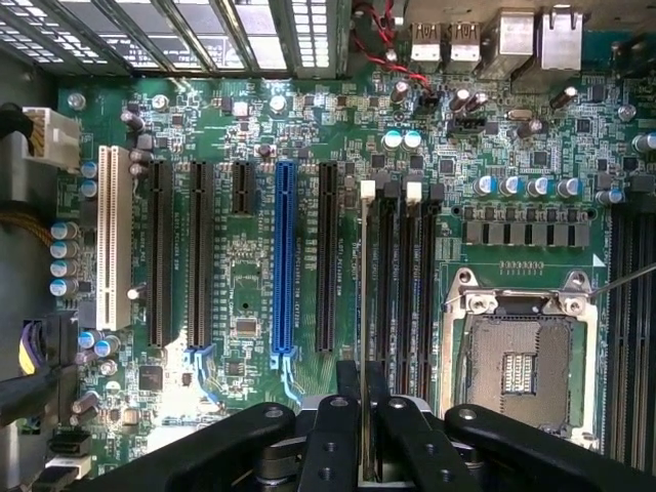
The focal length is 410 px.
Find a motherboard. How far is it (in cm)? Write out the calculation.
Position in the image: (279, 230)
Edges: (59, 278), (608, 260)
Size in the image = √((608 - 59)² + (278 - 260)²) = 549 px
Physical size ≈ 26.9 cm
Depth = focal length × physical size / size in the image = 410 × 26.9 / 549 = 20.1 cm
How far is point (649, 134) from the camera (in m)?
0.188
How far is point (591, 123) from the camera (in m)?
0.195
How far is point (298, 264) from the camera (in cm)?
20.0
